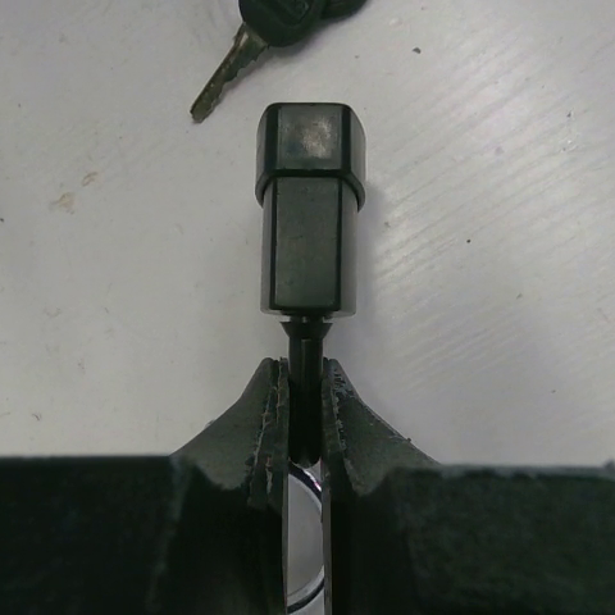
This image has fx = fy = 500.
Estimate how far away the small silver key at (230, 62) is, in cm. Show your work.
Actual size ≈ 3.4 cm
Endpoints: (191, 110), (256, 33)
Size in the image = sqrt((256 - 191)^2 + (110 - 33)^2) = 101 px
Distance from the camera = focal length * actual size / size in the image = 500 * 3.4 / 101 = 16.8 cm
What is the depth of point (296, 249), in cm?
11.3
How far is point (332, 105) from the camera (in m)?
0.113
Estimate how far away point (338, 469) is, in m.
0.075
